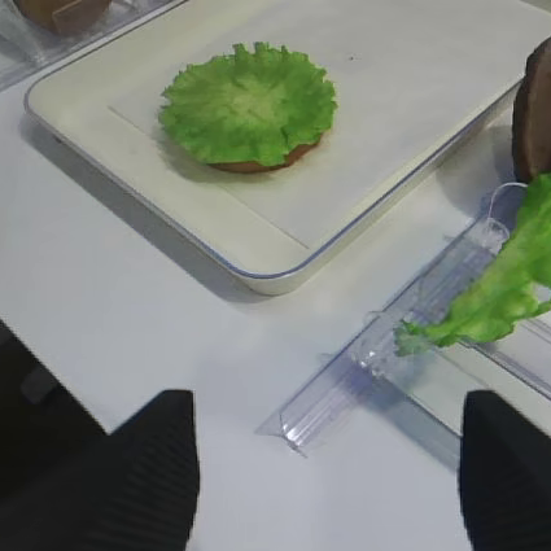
Question: How far are the gripper fingertips from the ruffled green lettuce at (x=243, y=106)?
a: 335 millimetres
b: 83 millimetres
c: 167 millimetres
Answer: a

